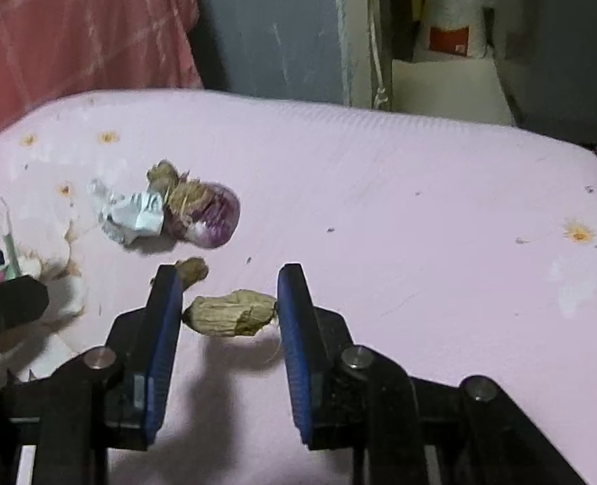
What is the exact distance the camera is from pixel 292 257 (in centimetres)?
17.5

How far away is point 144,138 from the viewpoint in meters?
0.245

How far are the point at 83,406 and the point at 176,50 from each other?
54.3 centimetres

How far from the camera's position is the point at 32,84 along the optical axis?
0.323 meters

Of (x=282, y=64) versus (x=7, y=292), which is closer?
(x=7, y=292)

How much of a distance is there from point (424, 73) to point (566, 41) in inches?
22.88

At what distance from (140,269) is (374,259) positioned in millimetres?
104

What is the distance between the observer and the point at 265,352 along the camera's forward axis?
14.6 cm

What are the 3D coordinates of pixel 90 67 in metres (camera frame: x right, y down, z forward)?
(-0.225, -0.188, 0.384)

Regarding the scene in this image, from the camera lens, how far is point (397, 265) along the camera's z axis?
163 millimetres

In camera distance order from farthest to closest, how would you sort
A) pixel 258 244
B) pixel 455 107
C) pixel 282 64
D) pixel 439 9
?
pixel 439 9
pixel 455 107
pixel 282 64
pixel 258 244

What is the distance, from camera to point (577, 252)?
0.148 meters

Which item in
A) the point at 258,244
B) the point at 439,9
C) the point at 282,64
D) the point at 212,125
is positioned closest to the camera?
the point at 258,244

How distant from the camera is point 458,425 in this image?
0.070 meters

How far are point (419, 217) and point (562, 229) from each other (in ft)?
0.223

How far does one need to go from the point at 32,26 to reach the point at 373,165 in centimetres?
34.3

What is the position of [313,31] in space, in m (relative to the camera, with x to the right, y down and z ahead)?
(0.032, -0.314, 0.569)

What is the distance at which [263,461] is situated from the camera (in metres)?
0.117

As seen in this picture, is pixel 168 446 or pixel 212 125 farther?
pixel 212 125

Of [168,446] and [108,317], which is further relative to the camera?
[108,317]

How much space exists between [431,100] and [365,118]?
1027mm

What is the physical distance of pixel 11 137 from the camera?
10.41 inches

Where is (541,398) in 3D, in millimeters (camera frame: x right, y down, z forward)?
(82, 54, 115)
